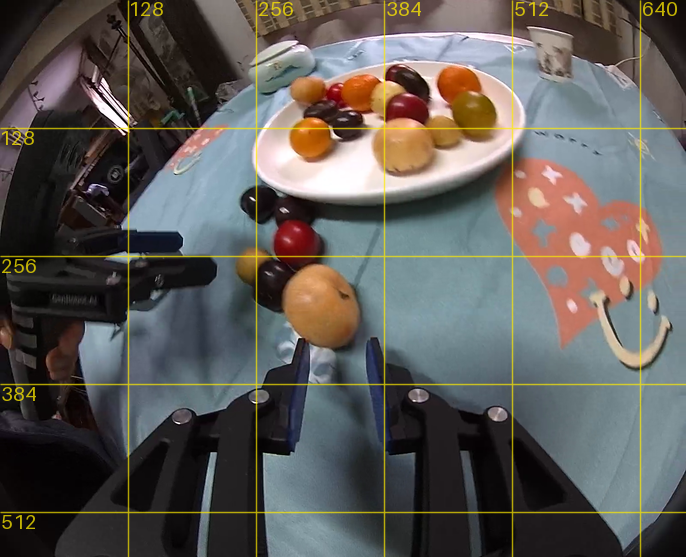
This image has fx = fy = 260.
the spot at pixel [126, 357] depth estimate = 8.2 inches.
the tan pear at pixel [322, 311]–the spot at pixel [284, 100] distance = 15.7 inches.
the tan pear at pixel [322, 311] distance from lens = 4.6 inches.
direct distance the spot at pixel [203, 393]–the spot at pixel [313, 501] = 4.2 inches.
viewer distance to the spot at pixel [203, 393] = 6.2 inches.
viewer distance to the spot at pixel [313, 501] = 4.1 inches.
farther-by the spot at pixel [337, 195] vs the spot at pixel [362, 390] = 0.8 inches.
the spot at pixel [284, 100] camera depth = 13.9 inches.
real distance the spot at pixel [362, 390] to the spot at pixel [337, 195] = 4.4 inches.
